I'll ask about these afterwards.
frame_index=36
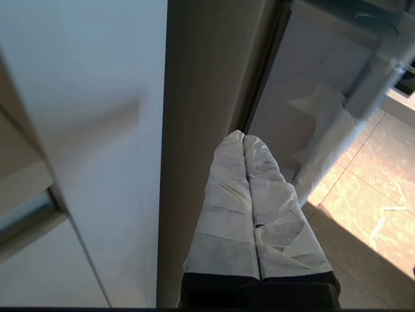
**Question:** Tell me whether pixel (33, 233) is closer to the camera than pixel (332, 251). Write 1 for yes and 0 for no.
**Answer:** 1

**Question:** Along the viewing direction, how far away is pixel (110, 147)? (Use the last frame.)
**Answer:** Around 0.181m.

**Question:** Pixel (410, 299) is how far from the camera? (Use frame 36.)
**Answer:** Roughly 1.247m.

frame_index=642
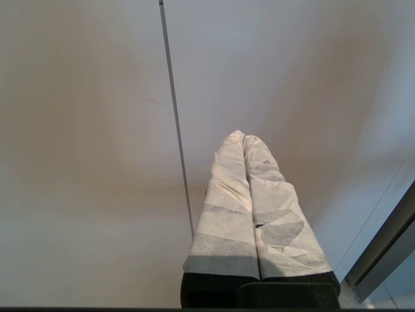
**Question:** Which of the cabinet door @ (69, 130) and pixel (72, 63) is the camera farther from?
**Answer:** Looks like the cabinet door @ (69, 130).

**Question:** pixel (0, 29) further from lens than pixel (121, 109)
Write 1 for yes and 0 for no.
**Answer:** 0

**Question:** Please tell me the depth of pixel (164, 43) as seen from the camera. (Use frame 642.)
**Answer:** The camera is 0.338m from pixel (164, 43).

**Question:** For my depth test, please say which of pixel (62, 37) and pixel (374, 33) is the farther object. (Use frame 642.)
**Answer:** My answer is pixel (374, 33).

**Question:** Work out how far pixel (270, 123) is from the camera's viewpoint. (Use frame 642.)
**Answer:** About 0.456m from the camera.

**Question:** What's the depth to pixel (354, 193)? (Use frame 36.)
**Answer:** Approximately 1.642m.

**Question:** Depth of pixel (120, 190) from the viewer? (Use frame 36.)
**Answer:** Close to 0.218m.

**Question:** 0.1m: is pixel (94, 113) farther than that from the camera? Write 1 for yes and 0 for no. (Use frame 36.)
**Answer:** 1

